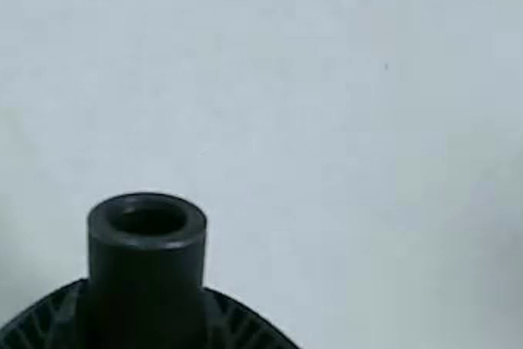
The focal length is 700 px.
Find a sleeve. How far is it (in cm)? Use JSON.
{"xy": [146, 286], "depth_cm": 11.1}
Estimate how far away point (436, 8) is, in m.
0.21
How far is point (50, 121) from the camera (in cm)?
15.4
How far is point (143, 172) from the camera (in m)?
0.16
